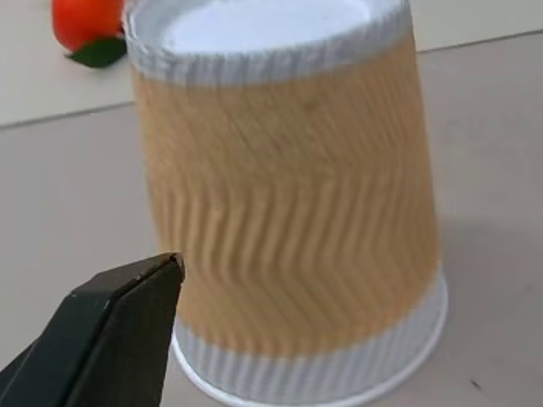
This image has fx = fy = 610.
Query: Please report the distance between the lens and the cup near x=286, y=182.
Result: Approx. 13.0cm
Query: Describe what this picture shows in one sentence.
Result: A ridged brown and white paper cup stands upside down on a pale surface, with a dark gripper finger at the lower left and part of a red-orange object with a green leaf behind it.
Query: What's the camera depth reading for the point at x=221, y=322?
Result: Approx. 15.0cm
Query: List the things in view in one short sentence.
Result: An upside-down paper cup, a red-orange object with a green leaf, a dark gripper finger and a pale surface are in view.
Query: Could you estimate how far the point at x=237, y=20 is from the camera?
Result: Approx. 13.4cm
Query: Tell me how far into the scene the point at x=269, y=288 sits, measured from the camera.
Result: Approx. 14.1cm
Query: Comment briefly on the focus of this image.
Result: Soft and slightly blurry
